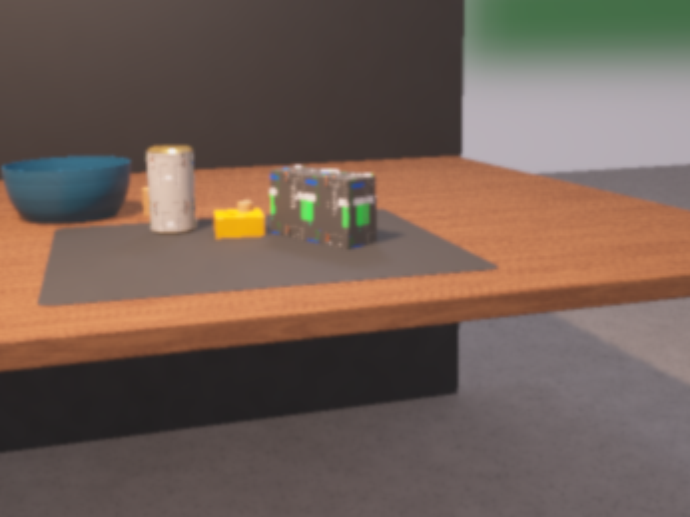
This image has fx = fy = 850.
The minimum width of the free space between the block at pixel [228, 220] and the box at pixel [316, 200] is 1.2cm.
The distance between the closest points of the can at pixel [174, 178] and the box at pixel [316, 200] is 11.6cm.
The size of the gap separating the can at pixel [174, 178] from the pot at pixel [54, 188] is 10.0cm.
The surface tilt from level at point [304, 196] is 90°.
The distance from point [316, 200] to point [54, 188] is 41.7cm.
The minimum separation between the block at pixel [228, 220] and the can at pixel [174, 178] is 2.7cm.
